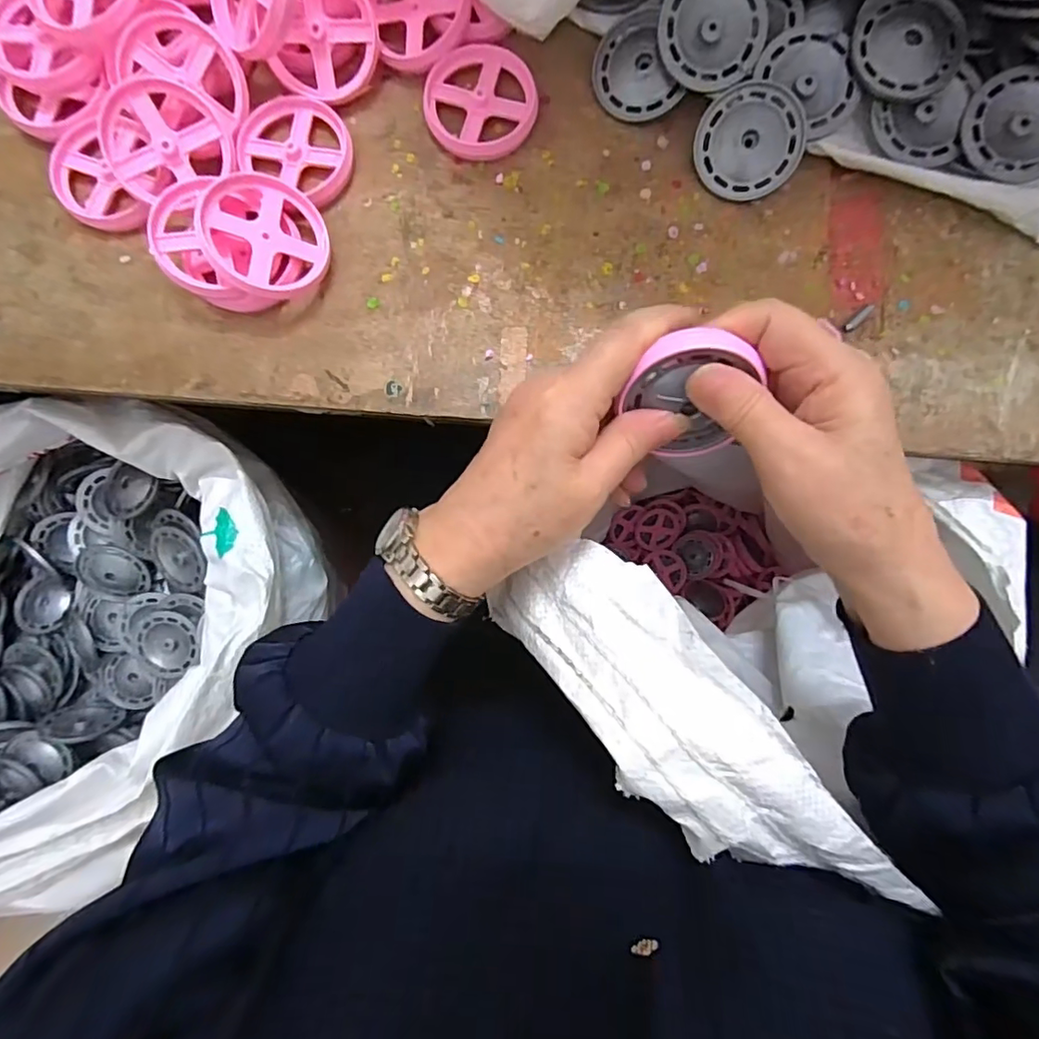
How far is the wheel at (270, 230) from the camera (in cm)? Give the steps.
Edge pixels: (196, 234), (328, 234)
True size ≈ 7.1 cm
Apparent size = 328 - 196 = 132 px
Focal length ≈ 550 px
Distance from the camera = focal length * true size / apparent size = 550 * 7.1 / 132 = 29.6 cm
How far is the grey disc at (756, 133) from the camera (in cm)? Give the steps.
Edge pixels: (749, 80), (749, 201)
True size ≈ 6.8 cm
Apparent size = 201 - 80 = 121 px
Distance from the camera = focal length * true size / apparent size = 550 * 6.8 / 121 = 30.9 cm
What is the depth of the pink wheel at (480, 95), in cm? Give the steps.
Edge pixels: (480, 44), (480, 161)
True size ≈ 6.8 cm
Apparent size = 161 - 44 = 117 px
Distance from the camera = focal length * true size / apparent size = 550 * 6.8 / 117 = 32.0 cm
